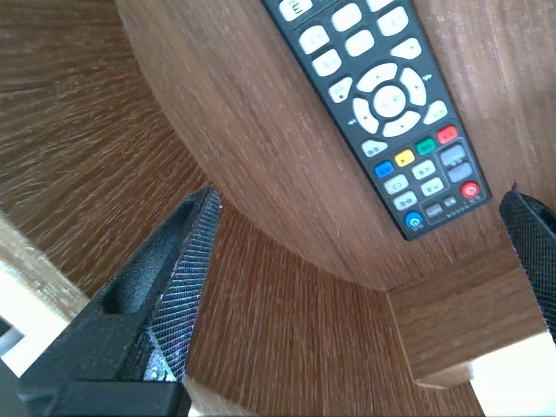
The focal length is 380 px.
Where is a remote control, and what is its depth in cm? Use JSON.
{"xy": [355, 39], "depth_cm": 14.7}
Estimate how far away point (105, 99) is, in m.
0.130
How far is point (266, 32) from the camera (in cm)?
15.9
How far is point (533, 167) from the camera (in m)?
0.193
